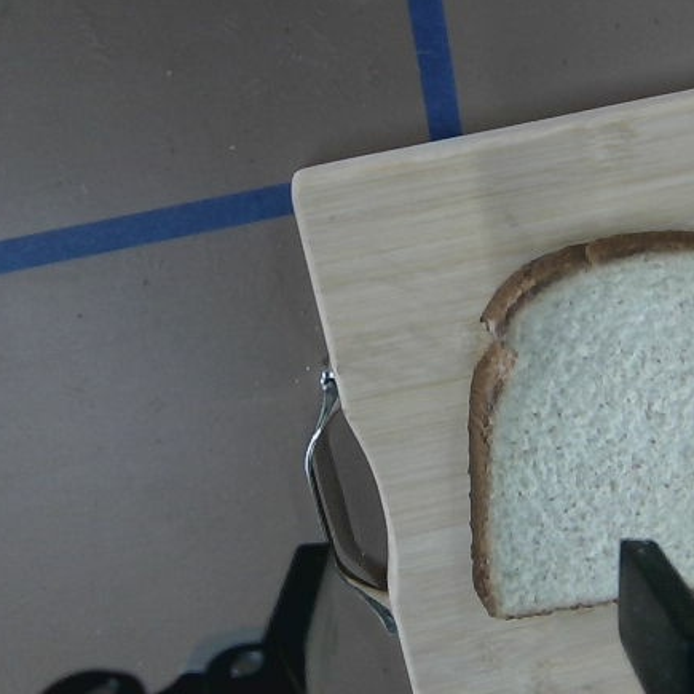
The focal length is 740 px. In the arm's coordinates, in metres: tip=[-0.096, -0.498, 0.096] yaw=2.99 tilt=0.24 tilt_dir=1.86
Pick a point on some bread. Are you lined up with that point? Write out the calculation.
Bread: pixel (630, 391)
Where the gripper would land: (426, 401)
Gap right in the image ~ 0.064 m
Gap up in the image ~ 0.005 m
Image right, in the arm's axes = (cos(yaw), sin(yaw)) = (cos(2.99), sin(2.99)) = (-0.989, 0.151)
Image up, in the arm's axes = (-sin(yaw), cos(yaw)) = (-0.151, -0.989)
Move = gap right * image right + gap up * image up = 0.064 * (-0.989, 0.151) + 0.005 * (-0.151, -0.989) = (-0.064, 0.005) m
New position = tip + move = (-0.096, -0.498) + (-0.064, 0.005) = (-0.160, -0.493) m
Length of the move = sqrt((-0.064)**2 + 0.005**2) = 0.064 m
Lined up (within 0.02 m)? 0.064 >= 0.02, so no
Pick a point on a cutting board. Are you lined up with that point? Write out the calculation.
Cutting board: pixel (414, 232)
Where the gripper would land: (426, 401)
Gap right in the image ~ -0.003 m
Gap up in the image ~ 0.058 m
Image right, in the arm's axes = (cos(yaw), sin(yaw)) = (cos(2.99), sin(2.99)) = (-0.989, 0.151)
Image up, in the arm's axes = (-sin(yaw), cos(yaw)) = (-0.151, -0.989)
Move = gap right * image right + gap up * image up = -0.003 * (-0.989, 0.151) + 0.058 * (-0.151, -0.989) = (-0.006, -0.058) m
New position = tip + move = (-0.096, -0.498) + (-0.006, -0.058) = (-0.102, -0.556) m
Length of the move = sqrt((-0.006)**2 + (-0.058)**2) = 0.058 m
Lined up (within 0.02 m)? 0.058 >= 0.02, so no
